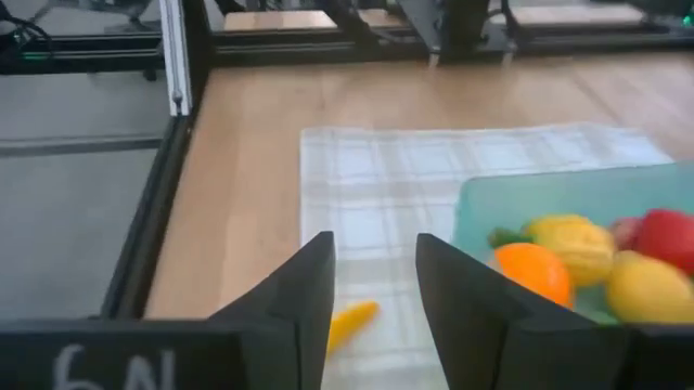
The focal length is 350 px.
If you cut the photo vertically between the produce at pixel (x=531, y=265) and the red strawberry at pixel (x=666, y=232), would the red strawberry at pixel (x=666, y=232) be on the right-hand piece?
yes

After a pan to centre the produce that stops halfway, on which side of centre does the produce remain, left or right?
right

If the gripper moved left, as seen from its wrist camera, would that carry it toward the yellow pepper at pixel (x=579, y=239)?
no

